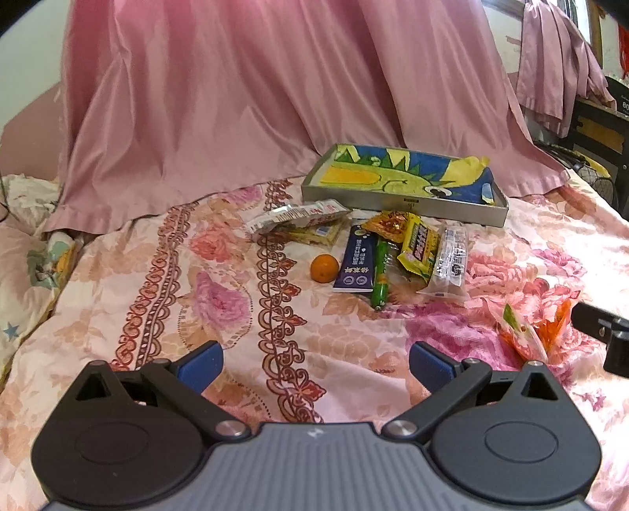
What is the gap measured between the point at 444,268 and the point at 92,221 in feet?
1.908

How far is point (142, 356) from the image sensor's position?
25.4 cm

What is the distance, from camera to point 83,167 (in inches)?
17.01

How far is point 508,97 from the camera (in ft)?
1.672

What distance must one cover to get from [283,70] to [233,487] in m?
0.652

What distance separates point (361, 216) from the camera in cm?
44.7

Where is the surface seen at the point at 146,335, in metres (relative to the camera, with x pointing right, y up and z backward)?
(-0.186, -0.067, -0.275)

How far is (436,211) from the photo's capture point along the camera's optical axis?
0.426 metres

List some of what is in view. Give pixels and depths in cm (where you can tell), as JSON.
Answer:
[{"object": "orange-and-white packet", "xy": [530, 334], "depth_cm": 22.3}, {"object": "small orange", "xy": [324, 267], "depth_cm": 33.5}, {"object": "pink curtain", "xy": [244, 98], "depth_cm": 59.0}, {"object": "grey tray", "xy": [404, 204], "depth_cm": 43.4}, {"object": "pillow", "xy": [28, 267]}]

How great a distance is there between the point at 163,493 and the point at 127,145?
2.064 ft

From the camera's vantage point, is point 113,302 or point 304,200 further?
point 304,200

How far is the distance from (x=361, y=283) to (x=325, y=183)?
290 mm

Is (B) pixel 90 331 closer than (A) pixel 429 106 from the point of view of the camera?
Yes

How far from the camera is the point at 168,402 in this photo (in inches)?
2.72

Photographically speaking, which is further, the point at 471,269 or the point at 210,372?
the point at 471,269

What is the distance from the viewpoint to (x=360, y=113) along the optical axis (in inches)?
24.05

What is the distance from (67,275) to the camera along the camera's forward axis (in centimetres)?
33.6

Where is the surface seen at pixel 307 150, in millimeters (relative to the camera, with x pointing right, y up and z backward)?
(-22, 290, -647)
